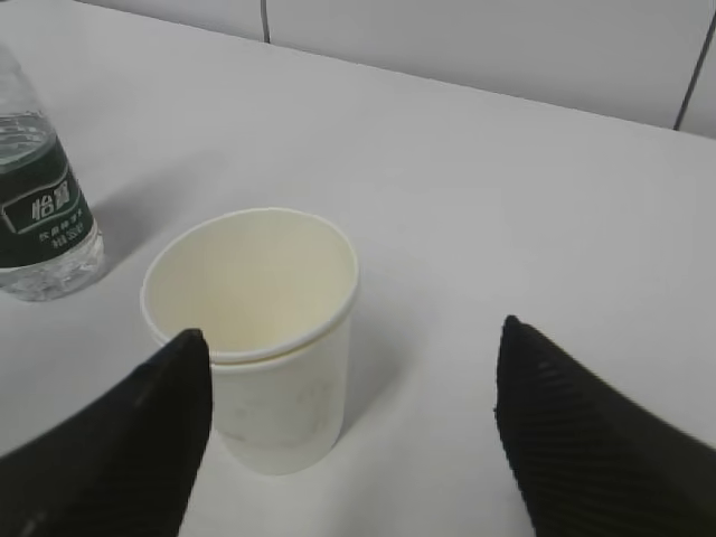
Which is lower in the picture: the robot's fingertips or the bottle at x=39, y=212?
The robot's fingertips.
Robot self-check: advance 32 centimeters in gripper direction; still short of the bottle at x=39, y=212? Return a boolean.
False
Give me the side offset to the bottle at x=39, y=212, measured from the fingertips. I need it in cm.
Left: 15.0 centimeters.
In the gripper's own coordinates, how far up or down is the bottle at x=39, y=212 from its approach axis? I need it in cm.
Down: 2.2 centimeters.
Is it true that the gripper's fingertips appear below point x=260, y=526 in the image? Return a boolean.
False.
